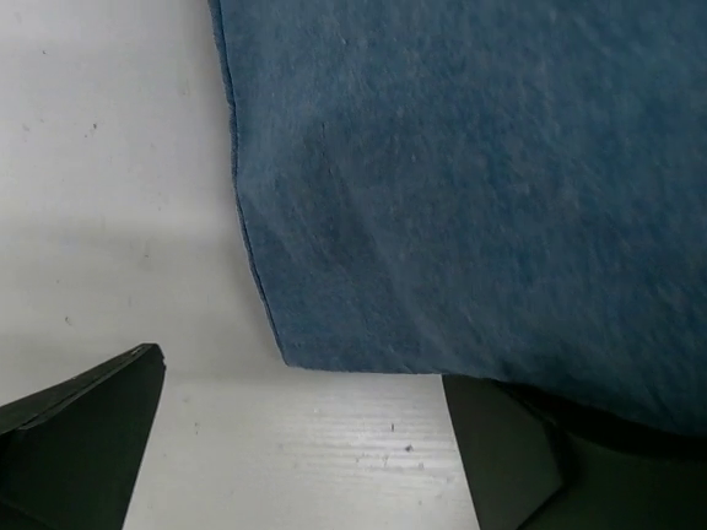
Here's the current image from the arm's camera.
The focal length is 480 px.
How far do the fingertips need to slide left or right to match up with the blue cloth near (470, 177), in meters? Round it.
right by 0.03
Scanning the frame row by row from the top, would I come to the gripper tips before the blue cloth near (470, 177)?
no
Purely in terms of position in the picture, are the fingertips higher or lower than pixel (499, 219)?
lower
